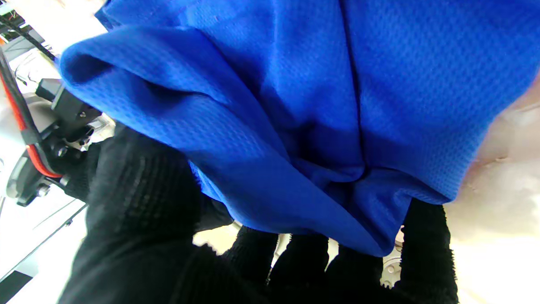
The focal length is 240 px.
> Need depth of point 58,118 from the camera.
0.174 m.
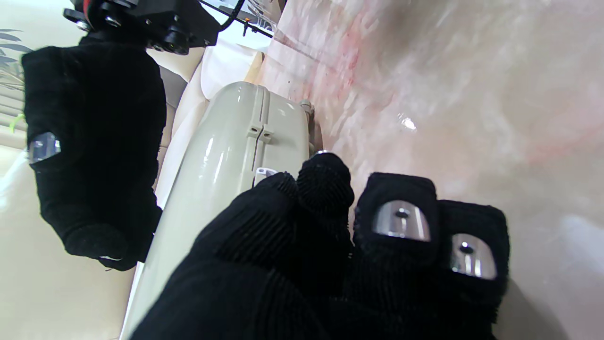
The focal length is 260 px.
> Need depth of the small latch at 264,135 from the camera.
0.196 m.
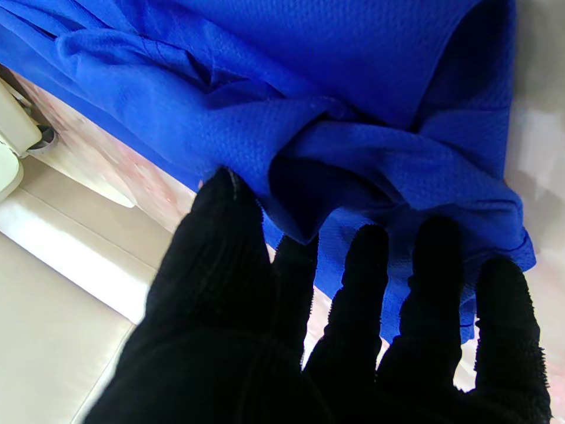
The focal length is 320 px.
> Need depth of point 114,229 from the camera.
0.594 m.
